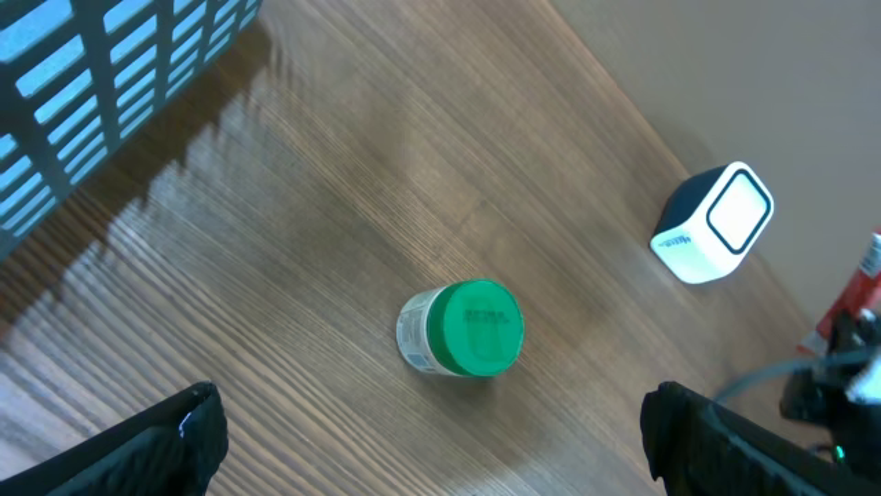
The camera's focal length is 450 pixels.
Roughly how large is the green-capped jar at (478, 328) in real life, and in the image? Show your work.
Physical size: about 9.8 cm
Edge pixels: (397, 328), (523, 328)
Apparent size = 523 - 397 = 126 px
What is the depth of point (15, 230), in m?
0.228
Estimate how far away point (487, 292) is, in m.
0.311
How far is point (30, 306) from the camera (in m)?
0.259
